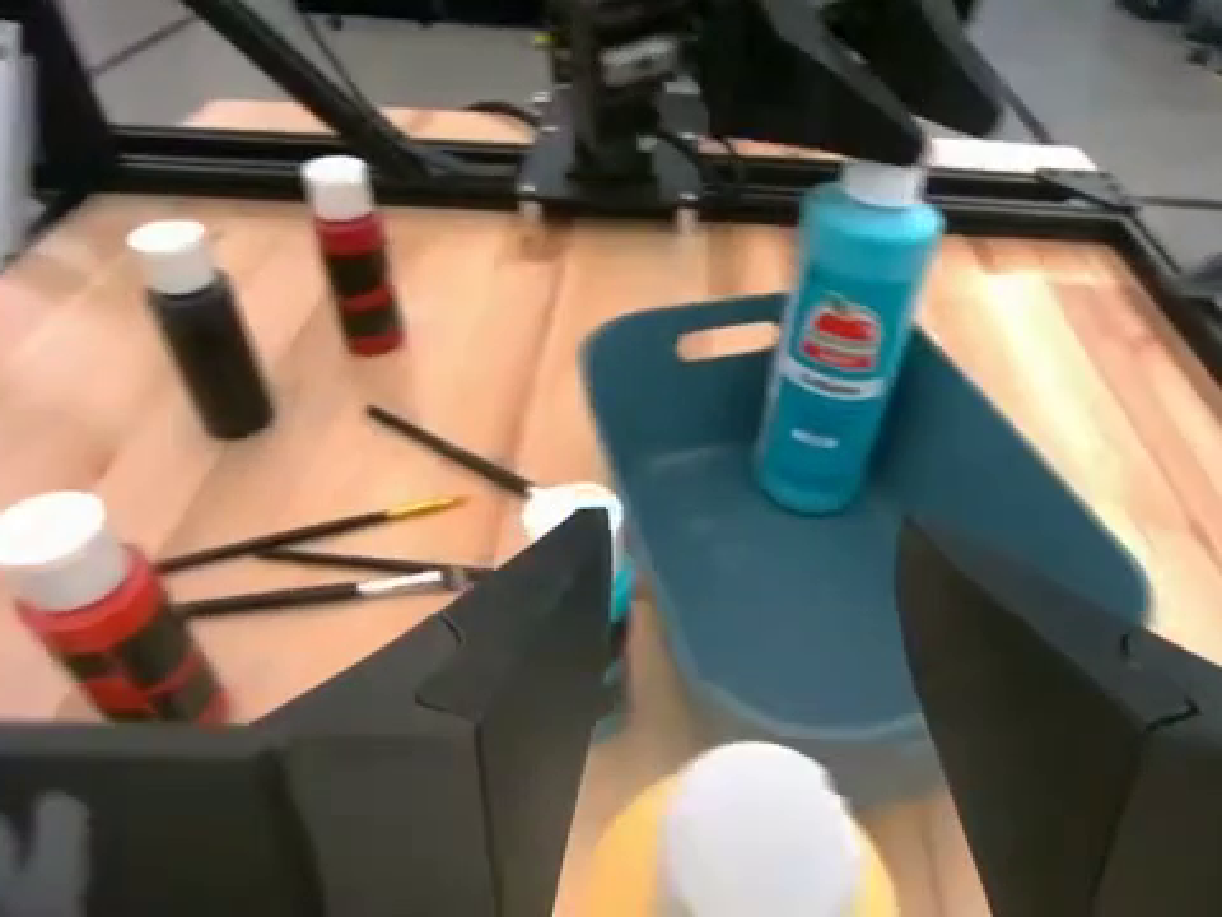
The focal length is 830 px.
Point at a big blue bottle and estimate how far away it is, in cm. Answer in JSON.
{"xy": [869, 227], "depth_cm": 28.7}
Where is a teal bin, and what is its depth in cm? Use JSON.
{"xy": [775, 582], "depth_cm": 34.7}
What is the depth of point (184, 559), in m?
0.34
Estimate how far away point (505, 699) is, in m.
0.06
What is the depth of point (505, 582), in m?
0.08
